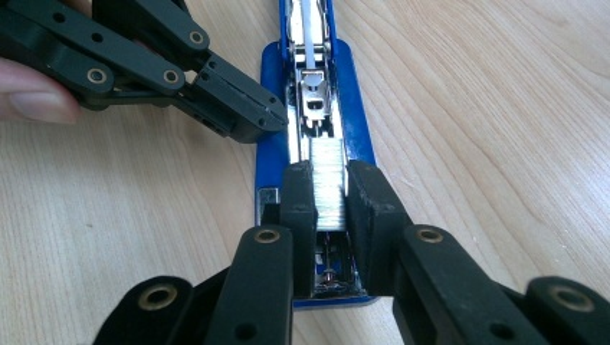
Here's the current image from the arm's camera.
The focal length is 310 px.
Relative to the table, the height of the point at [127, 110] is 0 mm.
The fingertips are 36 mm off the table.
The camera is 144 mm above the table.
